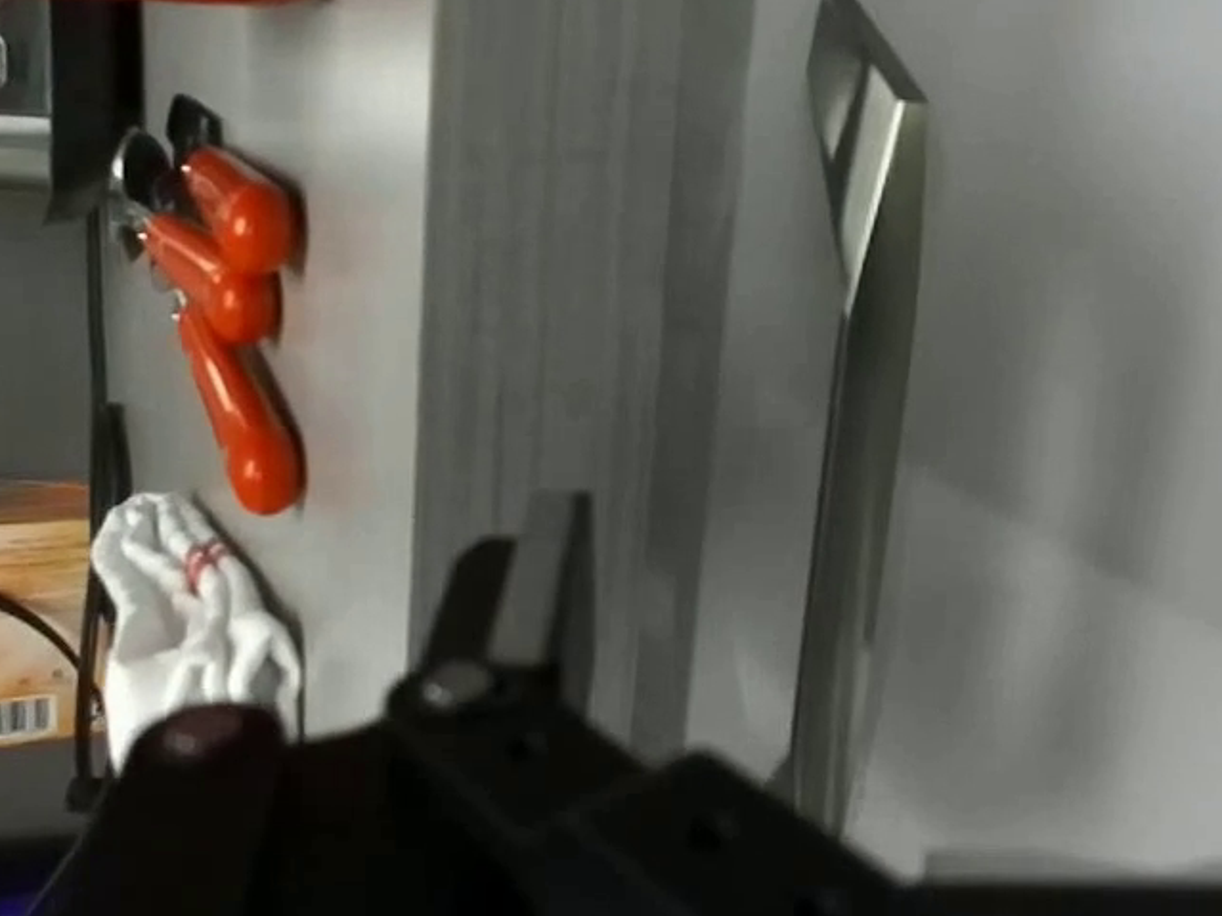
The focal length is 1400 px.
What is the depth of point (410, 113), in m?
0.197
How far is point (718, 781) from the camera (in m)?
0.096
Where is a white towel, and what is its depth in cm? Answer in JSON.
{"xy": [205, 645], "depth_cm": 28.0}
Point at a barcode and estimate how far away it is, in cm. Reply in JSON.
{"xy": [18, 718], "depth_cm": 81.3}
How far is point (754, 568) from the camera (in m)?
0.262
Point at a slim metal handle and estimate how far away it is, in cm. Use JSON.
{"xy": [859, 87], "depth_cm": 23.3}
